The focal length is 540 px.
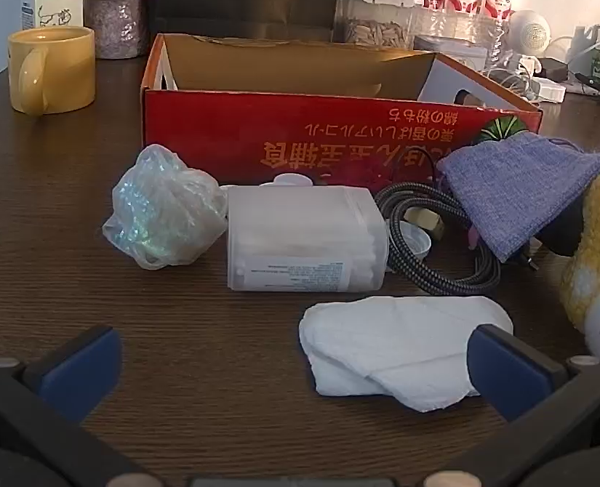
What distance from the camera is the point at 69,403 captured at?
4.04 inches

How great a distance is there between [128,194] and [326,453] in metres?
0.167

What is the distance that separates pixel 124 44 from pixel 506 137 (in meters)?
0.565

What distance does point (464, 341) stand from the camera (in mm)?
255

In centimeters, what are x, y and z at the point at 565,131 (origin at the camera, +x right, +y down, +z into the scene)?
(35.4, -14.3, 65.1)

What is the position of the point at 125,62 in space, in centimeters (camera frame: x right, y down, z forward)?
(-24.7, -25.2, 70.8)

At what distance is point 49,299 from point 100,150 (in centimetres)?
20.4

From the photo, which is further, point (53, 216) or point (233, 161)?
point (233, 161)

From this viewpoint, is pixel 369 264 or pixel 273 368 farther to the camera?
pixel 369 264

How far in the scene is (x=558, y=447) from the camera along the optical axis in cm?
7.0

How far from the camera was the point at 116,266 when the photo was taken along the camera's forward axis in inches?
11.81

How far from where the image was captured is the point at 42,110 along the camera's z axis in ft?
1.544

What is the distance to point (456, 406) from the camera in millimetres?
236

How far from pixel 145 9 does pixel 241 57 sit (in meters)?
0.251

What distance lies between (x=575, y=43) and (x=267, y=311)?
92.7 cm

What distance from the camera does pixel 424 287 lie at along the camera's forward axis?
295 mm

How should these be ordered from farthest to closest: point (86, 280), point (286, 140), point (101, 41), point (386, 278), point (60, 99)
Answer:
point (101, 41), point (60, 99), point (286, 140), point (386, 278), point (86, 280)

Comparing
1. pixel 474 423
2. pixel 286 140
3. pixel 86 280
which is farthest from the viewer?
pixel 286 140

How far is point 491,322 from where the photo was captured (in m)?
0.272

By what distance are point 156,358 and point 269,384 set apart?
0.054 m

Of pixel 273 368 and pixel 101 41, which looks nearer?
pixel 273 368

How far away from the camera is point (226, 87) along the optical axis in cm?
58.5

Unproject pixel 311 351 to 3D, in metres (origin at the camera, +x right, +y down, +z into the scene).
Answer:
(0.005, 0.050, 0.250)
